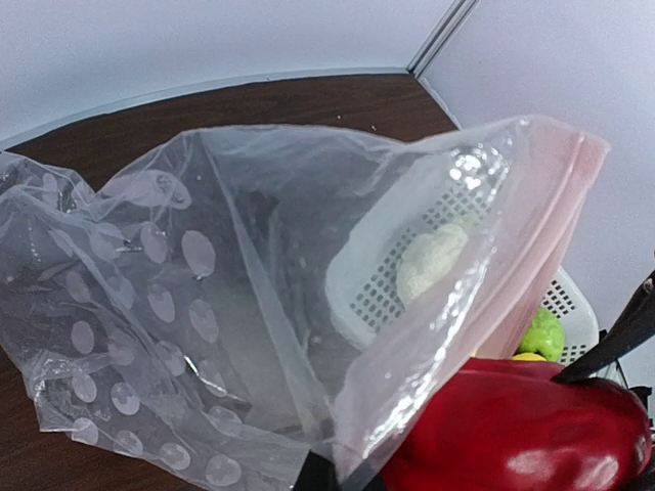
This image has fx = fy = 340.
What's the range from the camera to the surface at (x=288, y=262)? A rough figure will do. That's 359 mm.
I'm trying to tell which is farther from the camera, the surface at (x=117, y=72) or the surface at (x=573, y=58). Probably the surface at (x=573, y=58).
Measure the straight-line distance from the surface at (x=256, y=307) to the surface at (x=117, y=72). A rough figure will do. Close to 345 mm.
